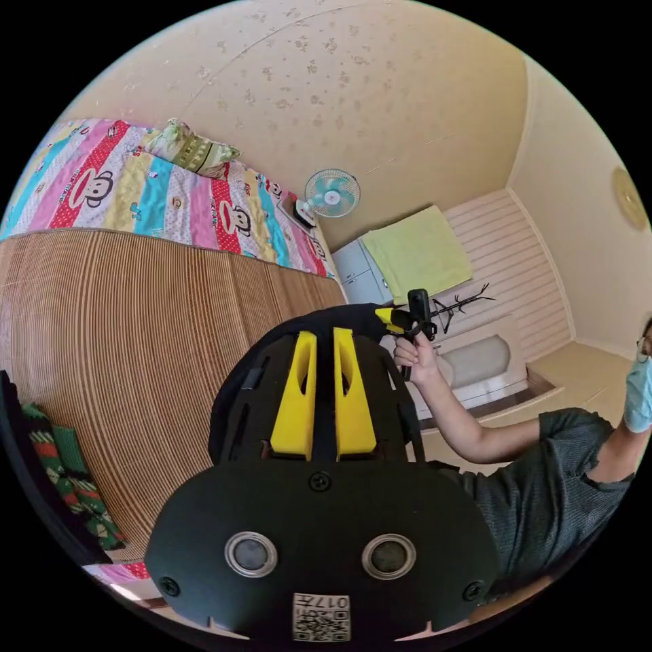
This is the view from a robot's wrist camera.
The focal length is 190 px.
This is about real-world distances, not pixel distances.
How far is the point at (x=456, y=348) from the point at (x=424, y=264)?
1.21 m
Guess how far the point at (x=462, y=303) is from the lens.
2.11 m
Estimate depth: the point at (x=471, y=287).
2.05 m
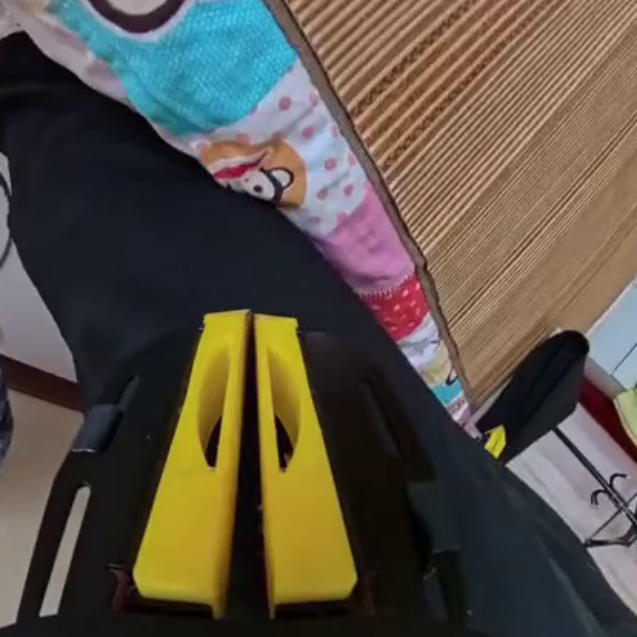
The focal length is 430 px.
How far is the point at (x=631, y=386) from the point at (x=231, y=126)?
2.32 m
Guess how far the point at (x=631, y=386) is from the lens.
1.86 m
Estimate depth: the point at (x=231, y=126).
0.29 m
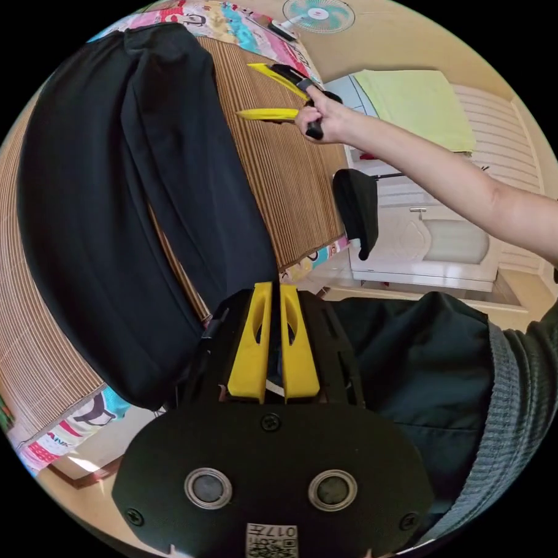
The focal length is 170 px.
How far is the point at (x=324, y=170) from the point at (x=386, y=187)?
1.81 m
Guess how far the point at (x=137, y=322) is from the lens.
0.23 m
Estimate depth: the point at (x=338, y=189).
0.66 m
